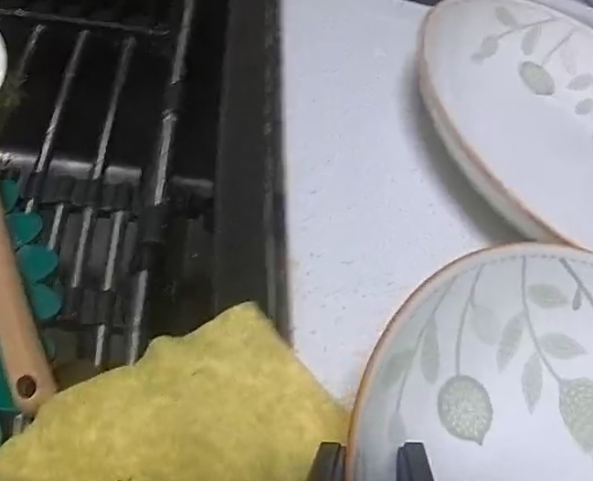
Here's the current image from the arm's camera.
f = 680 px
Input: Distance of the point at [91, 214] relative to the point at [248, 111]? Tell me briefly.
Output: It comes to 9.8 centimetres.
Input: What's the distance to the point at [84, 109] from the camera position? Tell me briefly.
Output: The depth is 36.2 centimetres.
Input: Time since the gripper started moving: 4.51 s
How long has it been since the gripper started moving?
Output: 4.51 s
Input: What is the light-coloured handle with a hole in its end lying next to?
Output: The handle is next to the yellow cloth.
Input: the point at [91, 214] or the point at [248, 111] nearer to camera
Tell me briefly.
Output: The point at [248, 111], by the look of it.
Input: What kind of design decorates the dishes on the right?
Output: They have a pale green pattern of stems, leaves and rounded plant shapes.
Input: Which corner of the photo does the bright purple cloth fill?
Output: The cloth is yellow, at the lower left.
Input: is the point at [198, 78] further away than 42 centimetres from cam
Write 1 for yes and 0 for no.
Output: 0
